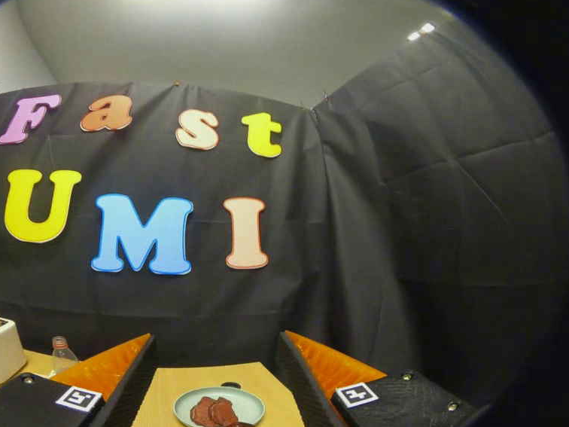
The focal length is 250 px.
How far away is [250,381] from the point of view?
0.533 metres

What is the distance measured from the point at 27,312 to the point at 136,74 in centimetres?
253.4

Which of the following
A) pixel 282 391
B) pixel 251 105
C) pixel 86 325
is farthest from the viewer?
pixel 251 105

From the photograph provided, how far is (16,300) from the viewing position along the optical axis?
1.327 feet

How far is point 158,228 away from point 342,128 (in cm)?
106.4

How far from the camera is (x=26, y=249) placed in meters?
0.493

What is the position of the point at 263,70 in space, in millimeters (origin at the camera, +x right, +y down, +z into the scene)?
(-82, -1554, 1955)

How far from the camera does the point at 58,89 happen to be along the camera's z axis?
2.287 feet

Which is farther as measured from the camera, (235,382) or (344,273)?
(344,273)

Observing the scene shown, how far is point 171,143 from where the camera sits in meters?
0.955

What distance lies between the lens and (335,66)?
201.0 cm

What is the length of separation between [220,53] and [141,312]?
7.613ft

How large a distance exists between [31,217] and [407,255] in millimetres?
1403

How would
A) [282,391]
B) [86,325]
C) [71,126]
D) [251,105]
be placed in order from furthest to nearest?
1. [251,105]
2. [71,126]
3. [86,325]
4. [282,391]

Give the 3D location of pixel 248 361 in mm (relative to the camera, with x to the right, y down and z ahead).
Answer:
(-99, 657, 787)

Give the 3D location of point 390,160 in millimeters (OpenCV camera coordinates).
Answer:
(453, -251, 921)

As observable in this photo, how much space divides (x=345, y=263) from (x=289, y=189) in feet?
1.518

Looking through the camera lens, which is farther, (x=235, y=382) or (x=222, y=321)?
(x=222, y=321)

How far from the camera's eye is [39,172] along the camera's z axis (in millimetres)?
584

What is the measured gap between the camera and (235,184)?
3.399 ft

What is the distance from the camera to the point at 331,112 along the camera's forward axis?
1.336 metres

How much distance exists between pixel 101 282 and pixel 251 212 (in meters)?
0.673
